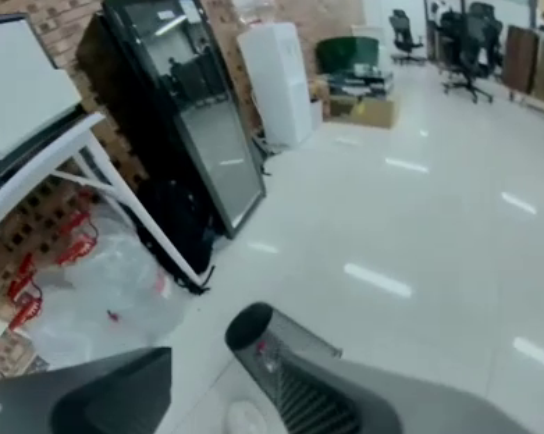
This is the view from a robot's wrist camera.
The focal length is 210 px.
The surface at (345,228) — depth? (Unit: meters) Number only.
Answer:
0.950
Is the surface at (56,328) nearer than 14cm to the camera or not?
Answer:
No.
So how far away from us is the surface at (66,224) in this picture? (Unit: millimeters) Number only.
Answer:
658
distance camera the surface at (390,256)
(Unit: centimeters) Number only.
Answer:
80.9
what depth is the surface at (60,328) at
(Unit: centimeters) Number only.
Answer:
33.0
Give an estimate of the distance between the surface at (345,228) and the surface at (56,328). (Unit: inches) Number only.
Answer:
44.2
